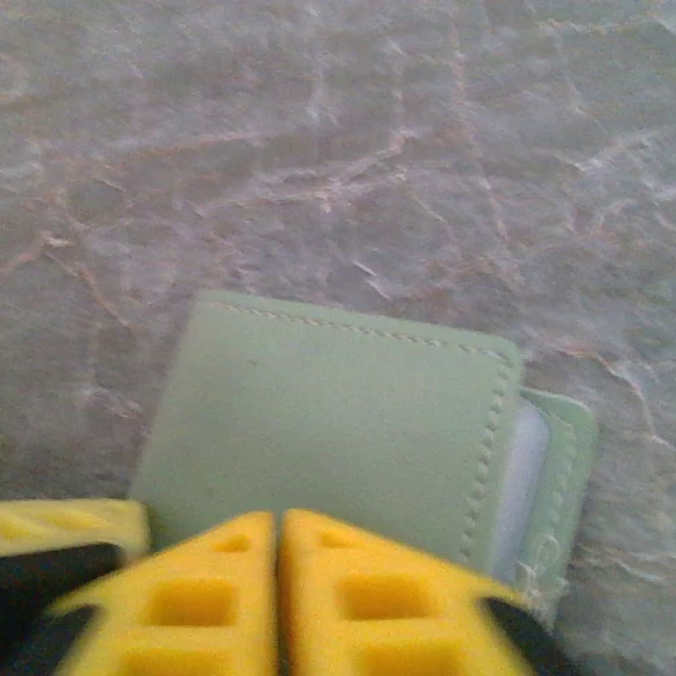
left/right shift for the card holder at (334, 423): right 9 mm
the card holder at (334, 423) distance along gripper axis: 14 mm
